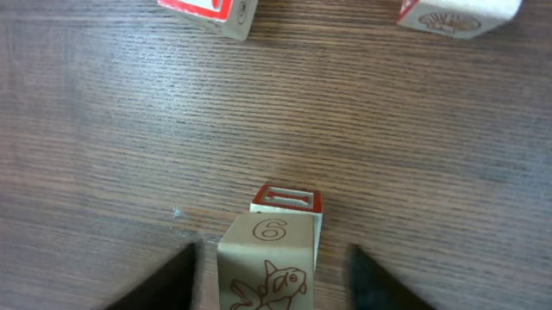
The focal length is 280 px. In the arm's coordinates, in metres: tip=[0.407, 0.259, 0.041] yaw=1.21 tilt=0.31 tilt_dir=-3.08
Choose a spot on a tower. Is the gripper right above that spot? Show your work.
Tower: pixel (268, 252)
Going straight down, the gripper lands at: (272, 256)
Error right in the image ≈ 0.000 m
Error up in the image ≈ 0.005 m
Image right, in the arm's axes = (cos(yaw), sin(yaw)) = (cos(1.21), sin(1.21)) = (0.353, 0.936)
Image up, in the arm's axes = (-sin(yaw), cos(yaw)) = (-0.936, 0.353)
Move = error right * image right + error up * image up = 0.000 * (0.353, 0.936) + 0.005 * (-0.936, 0.353) = (-0.005, 0.002) m
New position = tip + move = (0.407, 0.259) + (-0.005, 0.002) = (0.402, 0.261) m
Length of the move = sqrt((-0.005)^2 + 0.002^2) = 0.005 m
Lined up (within 0.02 m)? 0.005 < 0.02, so yes
